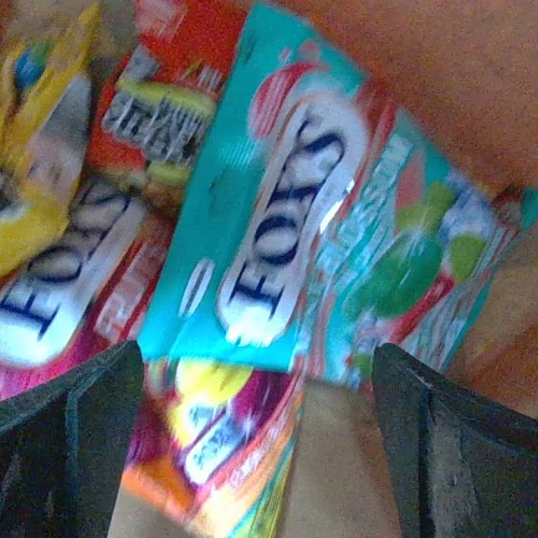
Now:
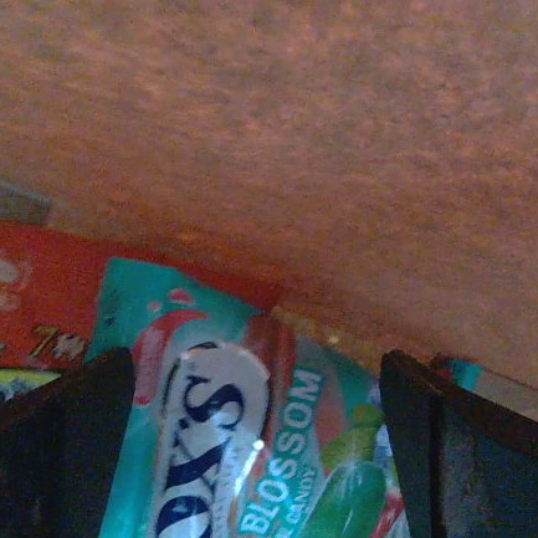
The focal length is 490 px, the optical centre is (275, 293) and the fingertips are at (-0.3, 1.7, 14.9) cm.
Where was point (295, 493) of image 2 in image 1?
[368, 239]
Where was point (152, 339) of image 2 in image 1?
[278, 83]
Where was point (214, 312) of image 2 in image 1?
[335, 68]
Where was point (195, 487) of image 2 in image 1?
[292, 211]
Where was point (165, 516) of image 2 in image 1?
[265, 228]
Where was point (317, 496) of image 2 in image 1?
[384, 249]
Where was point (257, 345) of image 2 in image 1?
[365, 104]
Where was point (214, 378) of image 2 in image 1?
[324, 124]
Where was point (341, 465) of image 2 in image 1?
[409, 230]
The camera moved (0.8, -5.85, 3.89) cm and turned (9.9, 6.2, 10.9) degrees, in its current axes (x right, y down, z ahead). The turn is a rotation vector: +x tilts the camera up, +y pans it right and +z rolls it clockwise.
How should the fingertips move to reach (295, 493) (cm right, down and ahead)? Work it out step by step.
Same point in image 1: (368, 239)
Lens distortion: small
With the camera's turn undone = (368, 239) rotated by (-9.9, -6.2, -10.9) degrees = (310, 312)
Parallax in y = 312 - 493 = -181 px
Pixels from centre = 312 - 293 = 19 px
Depth = (focal length · move down - pixels from centre · move ahead) / parallax = (490 · (-5.85) - 19 · 3.89) / (-181) = (-2866.5 - 73.91) / (-181) = -2940.41 / (-181) = 16.2 cm
Right of the camera = (x - centre x) · depth / focal length = (295 - 275) · 16.2 / 490 = 0.7 cm
Down from the camera = (y - centre y) · depth / focal length = (493 - 293) · 16.2 / 490 = 6.6 cm
From the fingertips = (right, down, depth) - fingertips = (0.7, 6.6, 16.2) - (-0.3, 1.7, 14.9) = (1.0, 4.9, 1.3) cm
Between the fingers? no
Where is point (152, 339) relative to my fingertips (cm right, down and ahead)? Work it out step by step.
Same point in image 1: (278, 83)
Lens distortion: small
With the camera's turn undone = (278, 83) rotated by (-9.9, -6.2, -10.9) degrees = (196, 183)
Parallax in y = 183 - 339 = -156 px
Pixels from centre = 183 - 293 = -110 px
Depth = (focal length · move down - pixels from centre · move ahead) / parallax = (490 · (-5.85) - (-110) · 3.89) / (-156) = (-2866.5 - (-427.9)) / (-156) = -2438.6 / (-156) = 15.6 cm
Right of the camera = (x - centre x) · depth / focal length = (152 - 275) · 15.6 / 490 = -3.9 cm
Down from the camera = (y - centre y) · depth / focal length = (339 - 293) · 15.6 / 490 = 1.5 cm
From the fingertips = (right, down, depth) - fingertips = (-3.9, 1.5, 15.6) - (-0.3, 1.7, 14.9) = (-3.6, -0.2, 0.7) cm
Between the fingers? maybe
